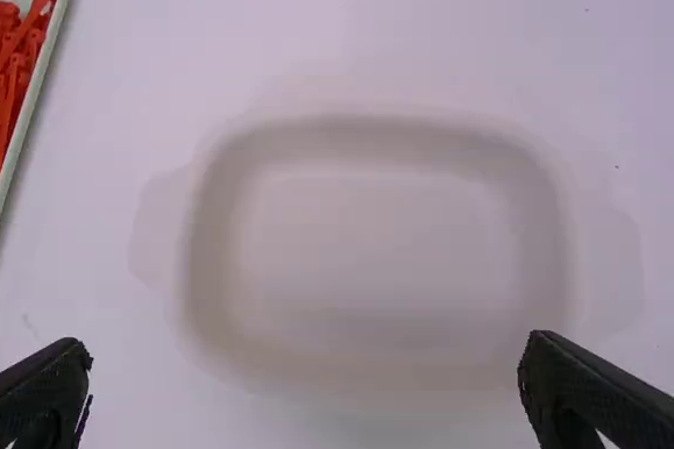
Q: How far in front of the tool tip does the white dish at (371, 133) sit along the tool axis, ignoring sideways offset?
A. 10.8cm
B. 17.1cm
C. 4.3cm
D. 6.8cm
A: B
Q: Is the target, the white dish at (371, 133), left or right of where the fingers are?
A. left
B. right
A: B
